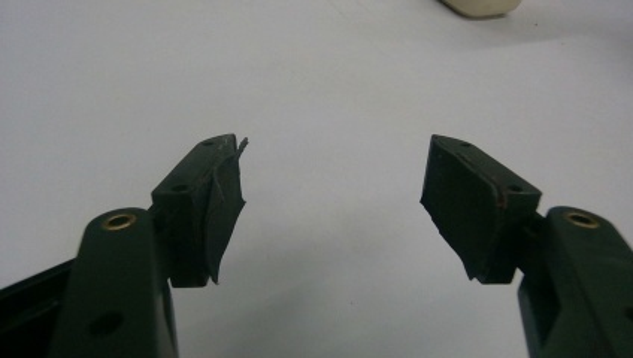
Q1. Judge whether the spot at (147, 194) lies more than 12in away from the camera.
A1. No.

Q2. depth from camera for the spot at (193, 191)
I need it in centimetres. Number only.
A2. 7.6

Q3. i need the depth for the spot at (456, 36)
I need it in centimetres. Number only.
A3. 30.3

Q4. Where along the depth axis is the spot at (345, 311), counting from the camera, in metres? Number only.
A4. 0.131

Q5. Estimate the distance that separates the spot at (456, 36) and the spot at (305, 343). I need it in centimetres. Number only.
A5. 29.9

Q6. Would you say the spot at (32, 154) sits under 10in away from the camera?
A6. Yes.

